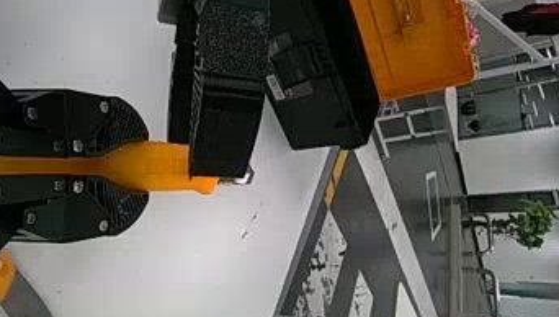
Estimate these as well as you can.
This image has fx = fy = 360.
3D distance between point (391, 49) and point (409, 72)	5.9 centimetres
farther of point (409, 72) and point (466, 165)	Point (466, 165)
point (330, 227) range from camera	261.2 centimetres
point (391, 49) distance from lens	72.4 centimetres
far object point (373, 206) vs point (111, 170)	Point (373, 206)
camera depth of point (128, 159)	19.6 centimetres
